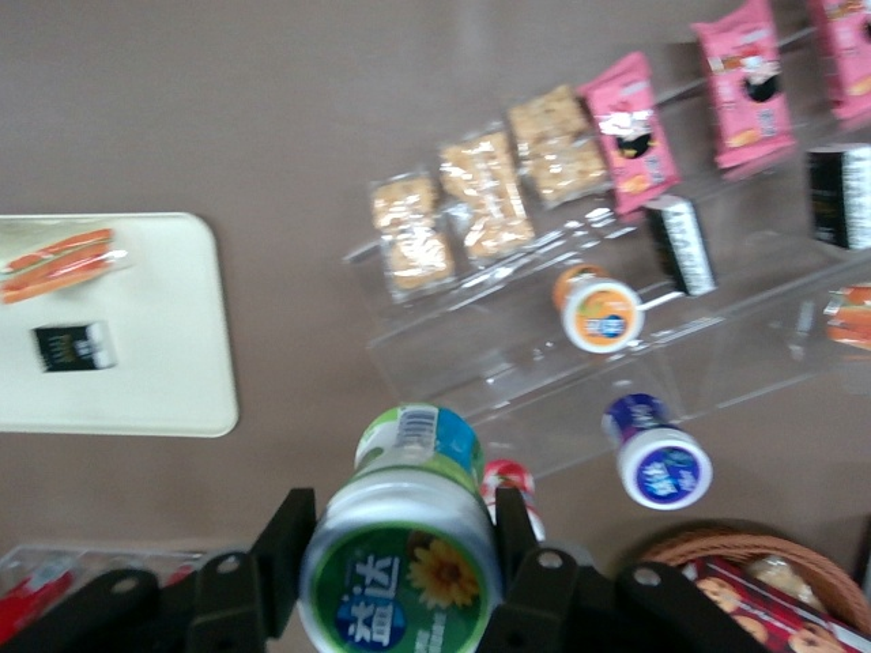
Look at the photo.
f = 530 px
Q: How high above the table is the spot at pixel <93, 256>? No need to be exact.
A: 1 inch
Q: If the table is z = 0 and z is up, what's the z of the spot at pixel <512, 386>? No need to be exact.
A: 0 inches
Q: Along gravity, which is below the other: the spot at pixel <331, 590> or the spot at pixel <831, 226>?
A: the spot at pixel <831, 226>
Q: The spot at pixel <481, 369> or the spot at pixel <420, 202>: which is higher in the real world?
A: the spot at pixel <420, 202>
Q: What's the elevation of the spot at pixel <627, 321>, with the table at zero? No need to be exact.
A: 7 inches
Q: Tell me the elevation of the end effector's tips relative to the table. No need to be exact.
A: 17 inches
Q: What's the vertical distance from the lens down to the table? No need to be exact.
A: 22 inches
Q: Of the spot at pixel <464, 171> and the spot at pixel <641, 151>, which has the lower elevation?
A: the spot at pixel <464, 171>
